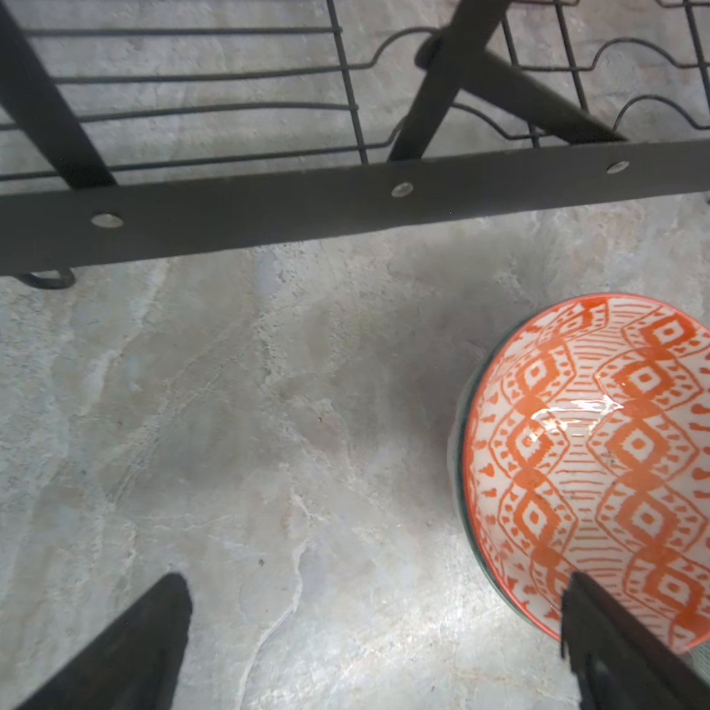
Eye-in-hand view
### The bowl at (612, 460) is fixed in place; which horizontal direction should the rack at (318, 148) be shifted to reach it?
[A] left [B] right
[B]

### In the direction the gripper is pointing, would moving 34 mm take the fingertips beyond the bowl at (612, 460)?
[A] No [B] Yes
[A]

